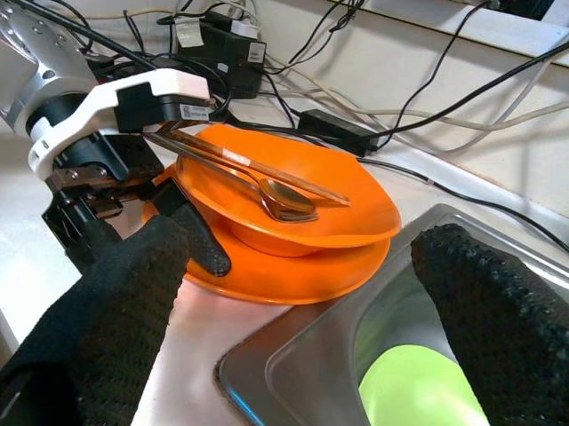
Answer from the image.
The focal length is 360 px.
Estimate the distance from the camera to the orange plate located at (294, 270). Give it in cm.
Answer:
Roughly 28.6 cm
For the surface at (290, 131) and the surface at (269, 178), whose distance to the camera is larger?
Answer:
The surface at (290, 131)
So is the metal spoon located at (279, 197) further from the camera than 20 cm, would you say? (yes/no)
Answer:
Yes
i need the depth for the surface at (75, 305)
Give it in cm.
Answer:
Roughly 6.2 cm
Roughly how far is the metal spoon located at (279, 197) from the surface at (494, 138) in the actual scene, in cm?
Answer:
Roughly 36.4 cm
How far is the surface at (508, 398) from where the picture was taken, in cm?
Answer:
Roughly 6.8 cm
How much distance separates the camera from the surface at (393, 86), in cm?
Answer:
Roughly 57.1 cm
